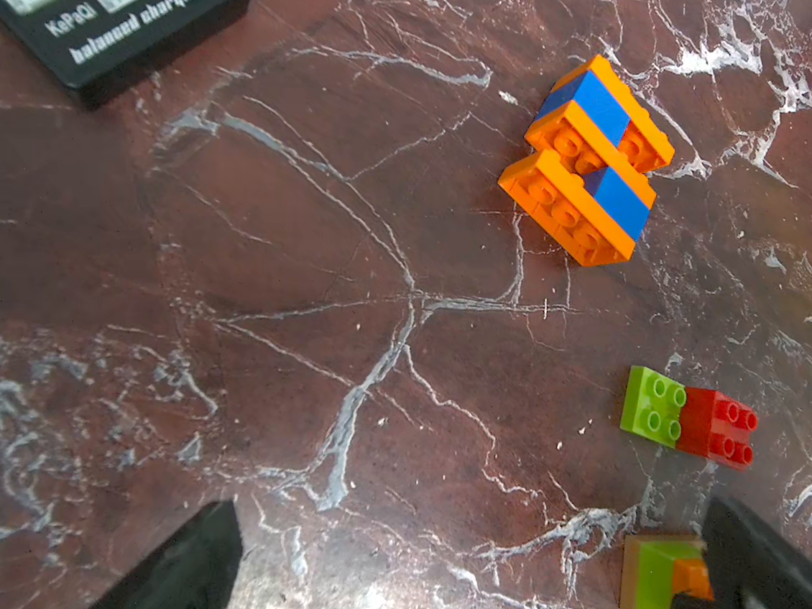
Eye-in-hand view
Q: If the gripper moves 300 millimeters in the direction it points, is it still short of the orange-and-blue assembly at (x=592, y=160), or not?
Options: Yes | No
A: No
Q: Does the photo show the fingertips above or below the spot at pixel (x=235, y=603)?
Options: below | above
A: above
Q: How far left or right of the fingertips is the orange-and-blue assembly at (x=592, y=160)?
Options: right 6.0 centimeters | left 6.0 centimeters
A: right 6.0 centimeters
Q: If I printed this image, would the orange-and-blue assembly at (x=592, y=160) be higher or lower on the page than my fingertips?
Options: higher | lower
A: higher
